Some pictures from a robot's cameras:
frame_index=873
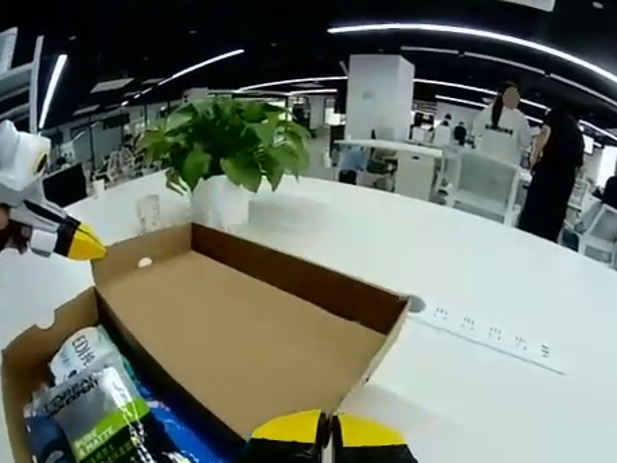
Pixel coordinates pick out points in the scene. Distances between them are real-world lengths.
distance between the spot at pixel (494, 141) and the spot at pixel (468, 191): 62.5 cm
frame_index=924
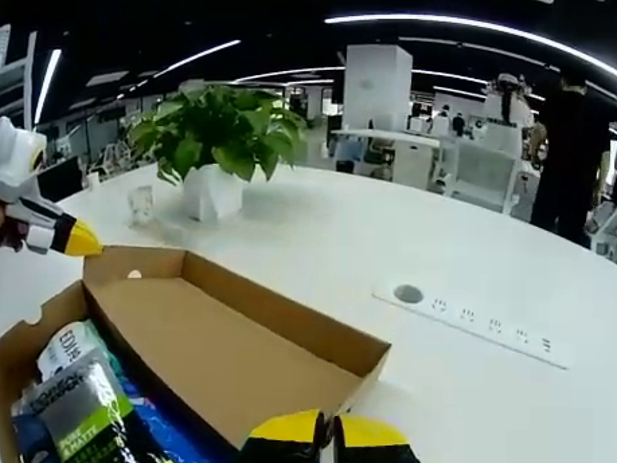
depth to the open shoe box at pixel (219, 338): 23.3 cm
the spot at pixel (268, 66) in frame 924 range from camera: 561.4 cm
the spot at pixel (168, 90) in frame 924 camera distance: 574.4 cm
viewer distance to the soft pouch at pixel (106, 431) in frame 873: 12.0 cm
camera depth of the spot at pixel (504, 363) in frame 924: 24.0 cm
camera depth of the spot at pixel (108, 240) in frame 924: 54.4 cm
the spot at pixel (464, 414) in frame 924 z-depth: 19.0 cm
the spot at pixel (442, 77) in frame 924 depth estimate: 533.6 cm
